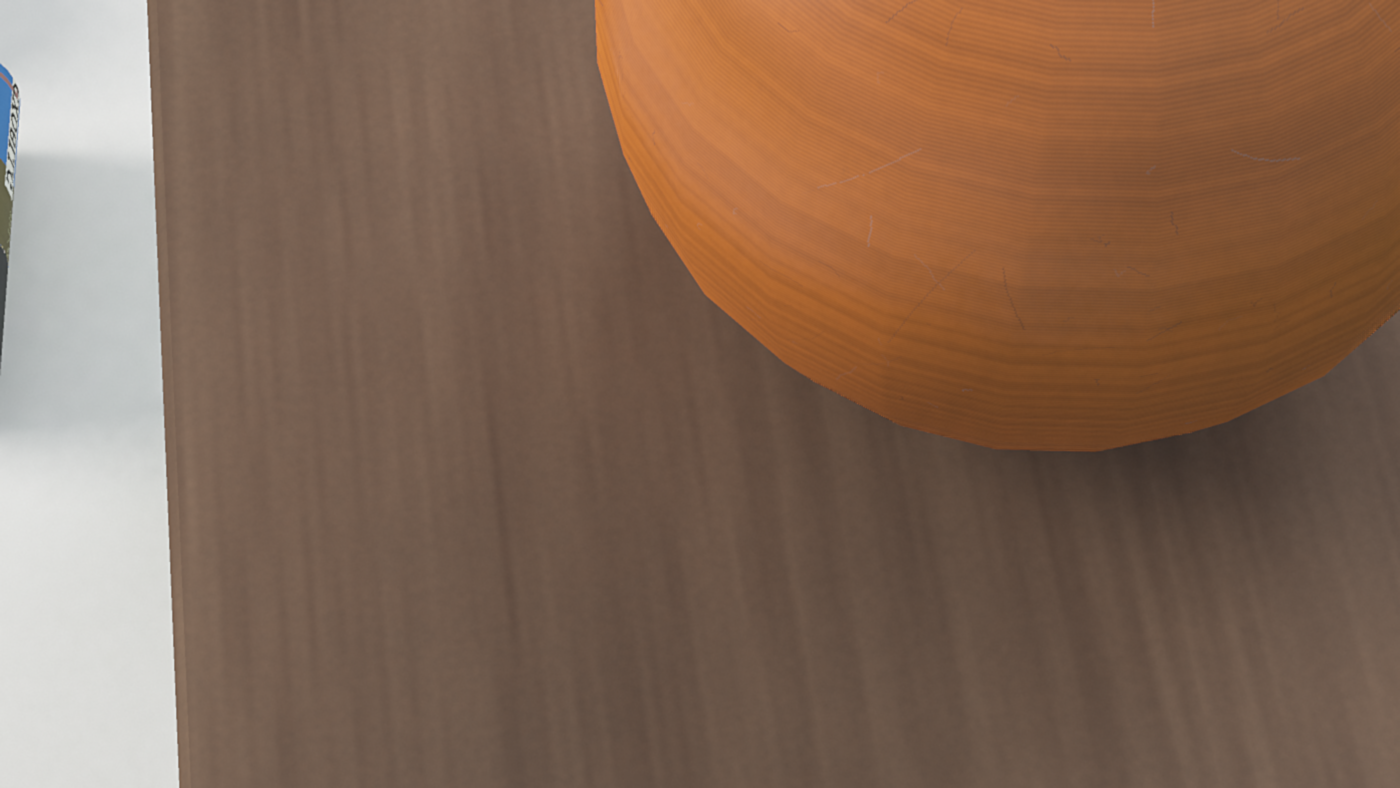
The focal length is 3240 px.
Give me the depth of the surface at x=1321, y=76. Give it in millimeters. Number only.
215
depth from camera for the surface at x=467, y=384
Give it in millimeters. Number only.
264
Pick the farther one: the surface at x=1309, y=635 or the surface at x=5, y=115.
surface at x=5, y=115
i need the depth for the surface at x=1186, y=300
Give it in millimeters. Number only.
221
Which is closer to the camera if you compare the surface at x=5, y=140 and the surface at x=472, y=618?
surface at x=472, y=618
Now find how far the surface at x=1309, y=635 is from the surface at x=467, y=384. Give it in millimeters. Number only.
70
